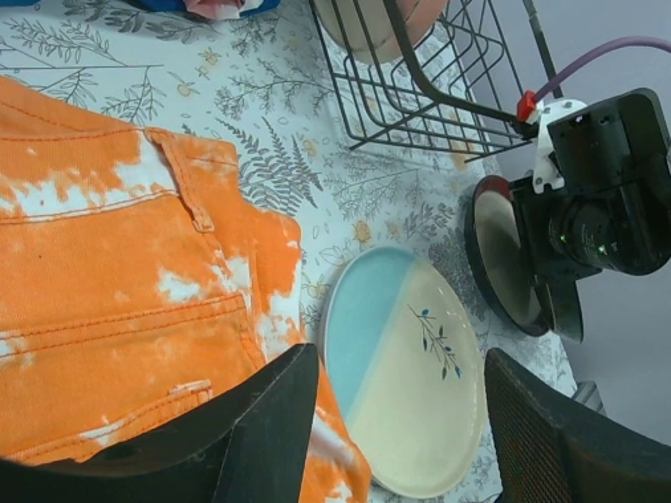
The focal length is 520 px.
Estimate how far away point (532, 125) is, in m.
0.430
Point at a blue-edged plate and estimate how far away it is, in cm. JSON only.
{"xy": [399, 343], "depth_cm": 43.5}
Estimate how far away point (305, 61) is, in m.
0.448
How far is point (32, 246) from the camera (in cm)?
21.4
